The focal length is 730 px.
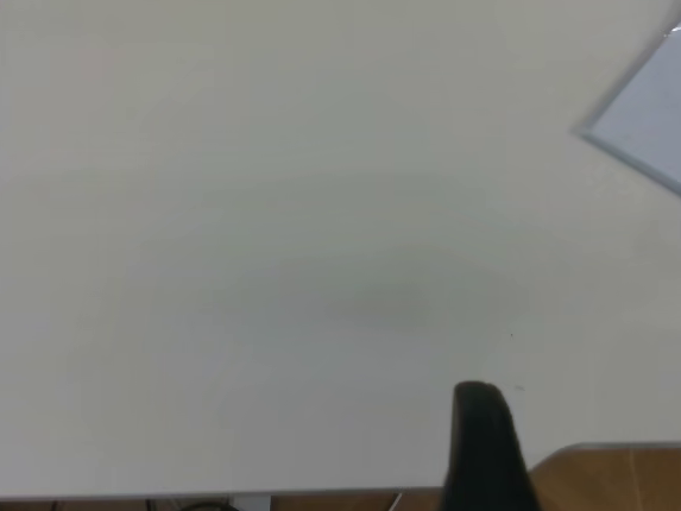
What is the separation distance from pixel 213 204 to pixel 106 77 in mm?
150

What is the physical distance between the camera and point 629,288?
0.49 metres

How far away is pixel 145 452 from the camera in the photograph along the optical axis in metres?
0.46

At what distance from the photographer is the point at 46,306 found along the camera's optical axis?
1.658ft

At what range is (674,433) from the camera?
17.74 inches

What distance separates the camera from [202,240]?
523 millimetres

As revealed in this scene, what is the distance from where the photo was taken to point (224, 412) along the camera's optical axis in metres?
0.47

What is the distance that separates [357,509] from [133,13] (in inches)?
37.95

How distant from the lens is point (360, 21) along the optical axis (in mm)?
607

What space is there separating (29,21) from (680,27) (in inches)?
20.80

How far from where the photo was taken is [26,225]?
0.54 meters

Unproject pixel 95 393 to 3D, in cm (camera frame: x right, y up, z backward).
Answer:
(-15.7, -8.9, -47.6)

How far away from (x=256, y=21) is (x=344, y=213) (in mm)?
196

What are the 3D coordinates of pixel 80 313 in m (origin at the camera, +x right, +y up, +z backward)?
(-0.176, -0.039, -0.502)

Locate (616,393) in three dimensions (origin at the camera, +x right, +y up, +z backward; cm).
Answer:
(17.6, -8.9, -46.2)

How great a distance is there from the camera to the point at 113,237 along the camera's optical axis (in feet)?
1.73

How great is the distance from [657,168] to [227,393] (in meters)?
0.34

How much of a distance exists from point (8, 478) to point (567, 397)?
1.150 ft

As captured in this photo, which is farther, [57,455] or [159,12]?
[159,12]
